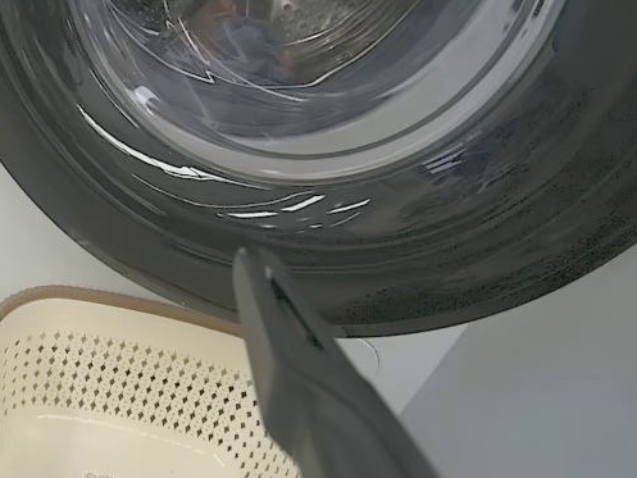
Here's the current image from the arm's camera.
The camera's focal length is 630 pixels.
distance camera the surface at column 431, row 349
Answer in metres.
0.650 m
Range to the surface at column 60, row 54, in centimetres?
39.9 cm
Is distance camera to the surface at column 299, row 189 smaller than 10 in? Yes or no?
no
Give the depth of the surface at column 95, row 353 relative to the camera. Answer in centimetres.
55.0 cm
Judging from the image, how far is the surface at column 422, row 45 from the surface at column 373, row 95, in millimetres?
48 mm
